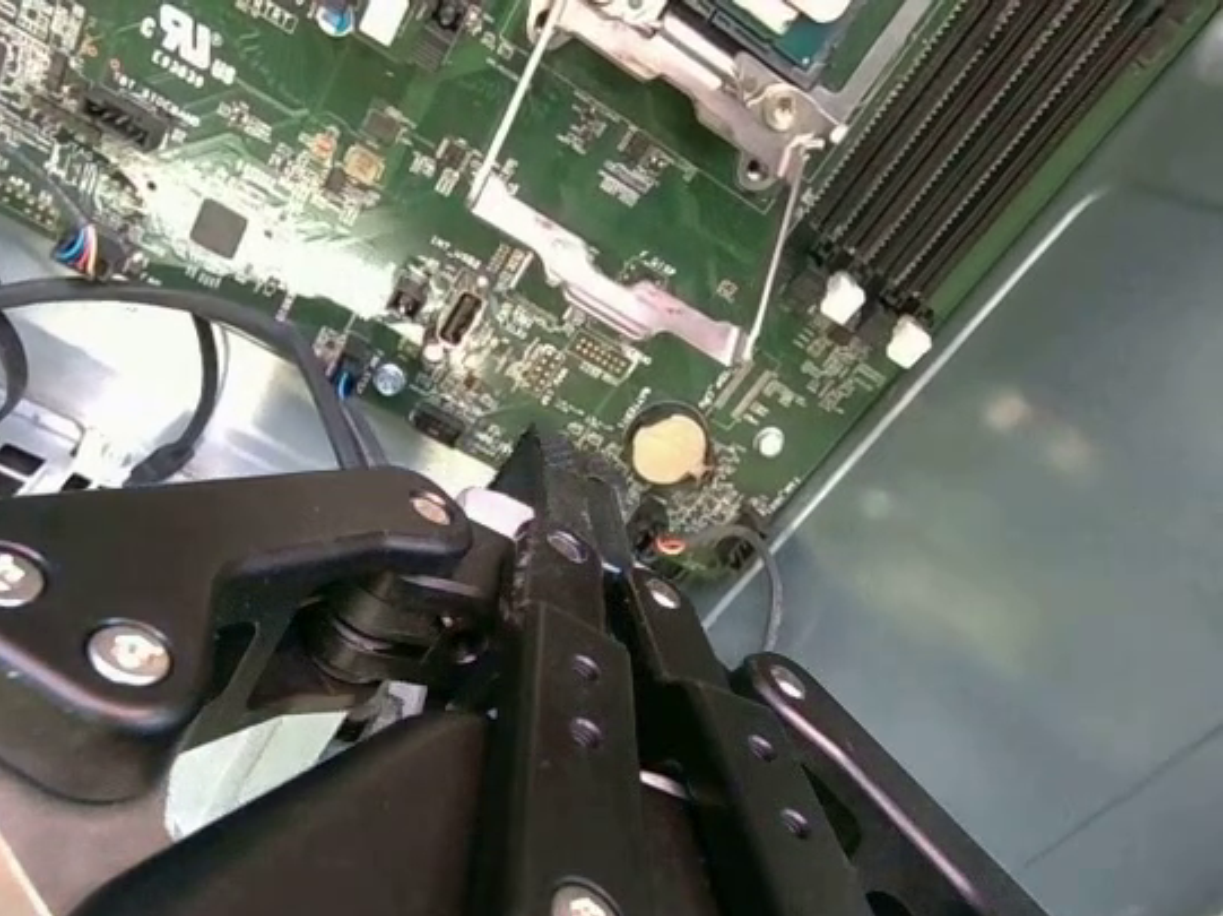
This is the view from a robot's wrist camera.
Can I get the width of the coin battery, in centimeters? Leave out the unit.
=> 2.1
Which is farther from the spot the photo was taken from, the cpu cover or the coin battery?
=> coin battery
Distance of the coin battery near x=670, y=444 relative to the cpu cover near x=681, y=59, in centimeters? Leave out the unit.
=> 8.9
